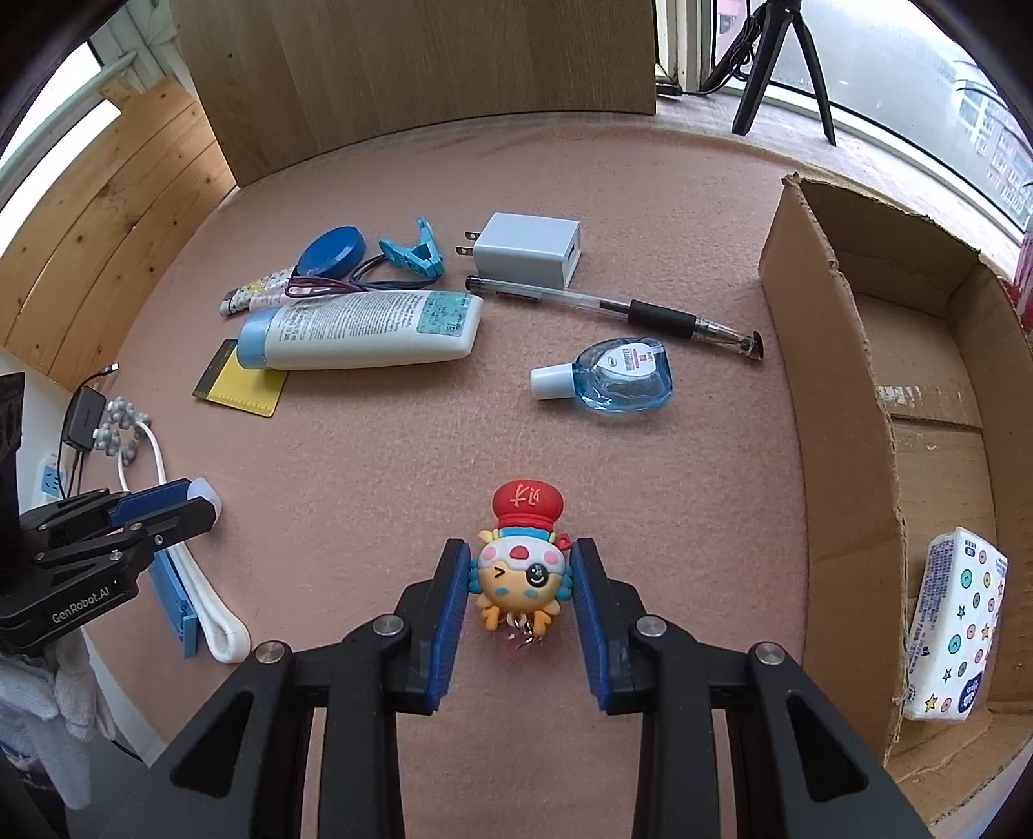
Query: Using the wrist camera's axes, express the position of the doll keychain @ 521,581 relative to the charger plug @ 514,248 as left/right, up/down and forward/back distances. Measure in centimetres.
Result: right by 0.3, down by 12.4, back by 5.7
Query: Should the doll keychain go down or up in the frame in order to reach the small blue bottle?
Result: up
